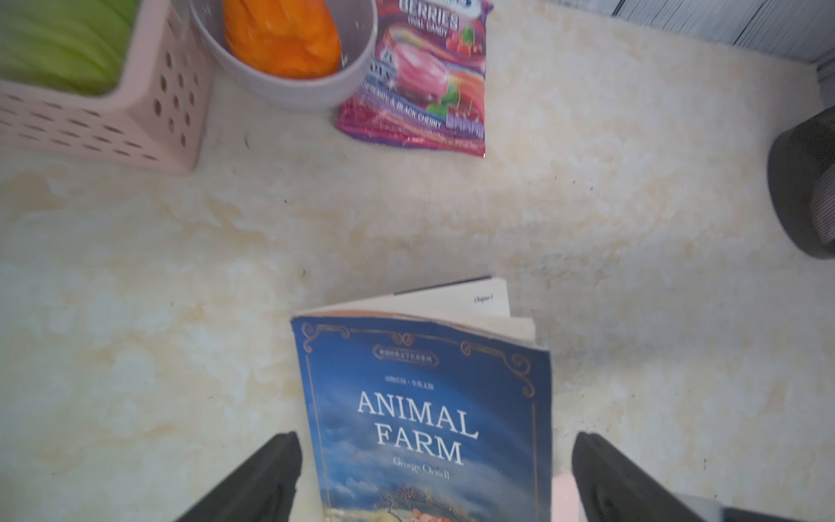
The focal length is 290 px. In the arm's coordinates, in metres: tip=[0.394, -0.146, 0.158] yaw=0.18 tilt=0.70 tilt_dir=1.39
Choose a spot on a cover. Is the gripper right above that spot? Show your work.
Cover: at (425, 421)
Where the gripper would land: (392, 396)
Offset right in the picture ≈ 0.017 m
Offset up in the picture ≈ -0.012 m
Picture right, in the arm's axes = (cos(yaw), sin(yaw)) = (cos(0.18), sin(0.18)) = (0.984, 0.179)
Picture up, in the arm's axes = (-sin(yaw), cos(yaw)) = (-0.179, 0.984)
Move = offset right × picture right + offset up × picture up = 0.017 × (0.984, 0.179) + (-0.012) × (-0.179, 0.984) = (0.019, -0.009) m
New position = tip + move = (0.394, -0.146) + (0.019, -0.009) = (0.413, -0.155) m
Distance to move = √(0.019² + (-0.009)²) = 0.021 m
Lined up (within 0.02 m)? 0.021 ≥ 0.02, so no
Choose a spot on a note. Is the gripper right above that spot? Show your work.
Note: at (562, 498)
Where the gripper would land: (392, 396)
Offset right in the picture ≈ 0.169 m
Offset up in the picture ≈ -0.108 m
Picture right, in the arm's axes = (cos(yaw), sin(yaw)) = (cos(0.18), sin(0.18)) = (0.984, 0.179)
Picture up, in the arm's axes = (-sin(yaw), cos(yaw)) = (-0.179, 0.984)
Move = offset right × picture right + offset up × picture up = 0.169 × (0.984, 0.179) + (-0.108) × (-0.179, 0.984) = (0.186, -0.076) m
New position = tip + move = (0.394, -0.146) + (0.186, -0.076) = (0.580, -0.222) m
Distance to move = √(0.186² + (-0.076)²) = 0.201 m
Lined up (within 0.02 m)? 0.201 ≥ 0.02, so no
